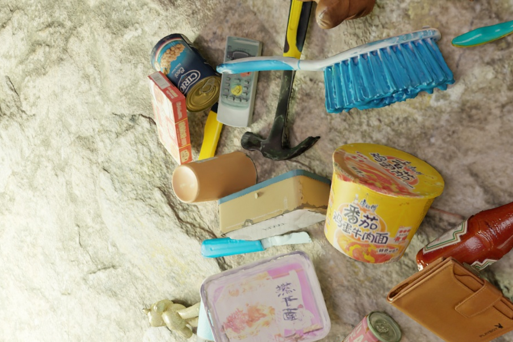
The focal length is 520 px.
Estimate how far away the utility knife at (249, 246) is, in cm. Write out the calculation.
Opposite edges: (200, 250), (310, 236)
Actual span parallel to the image plane ~ 18.0 cm
Span in the image = sqrt((310 - 200)**2 + (250 - 236)**2) = 111 px
Distance from the camera = focal length * actual span / span in the image = 520 * 18.0 / 111 = 84.3 cm
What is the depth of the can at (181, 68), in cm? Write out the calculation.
Opposite edges: (161, 39), (213, 104)
Actual span parallel to the image plane ~ 13.6 cm
Span in the image = sqrt((213 - 161)**2 + (104 - 39)**2) = 83 px
Distance from the camera = focal length * actual span / span in the image = 520 * 13.6 / 83 = 85.2 cm
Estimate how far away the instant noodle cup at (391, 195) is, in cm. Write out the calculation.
Opposite edges: (382, 145), (382, 263)
Actual span parallel to the image plane ~ 14.9 cm
Span in the image = 263 - 145 = 118 px
Distance from the camera = focal length * actual span / span in the image = 520 * 14.9 / 118 = 65.7 cm
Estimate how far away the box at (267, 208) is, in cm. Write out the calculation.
Opposite edges: (219, 225), (330, 188)
Actual span parallel to the image plane ~ 17.2 cm
Span in the image = sqrt((330 - 219)**2 + (225 - 188)**2) = 117 px
Distance from the camera = focal length * actual span / span in the image = 520 * 17.2 / 117 = 76.4 cm
